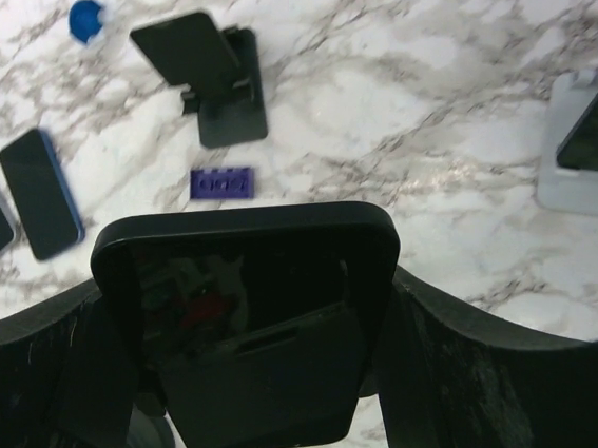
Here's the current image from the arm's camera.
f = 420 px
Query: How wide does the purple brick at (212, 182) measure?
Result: roughly 0.029 m
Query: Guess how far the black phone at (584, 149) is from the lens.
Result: roughly 0.273 m
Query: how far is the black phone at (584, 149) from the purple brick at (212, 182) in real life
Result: roughly 0.302 m
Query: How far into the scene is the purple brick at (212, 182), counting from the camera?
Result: roughly 0.410 m
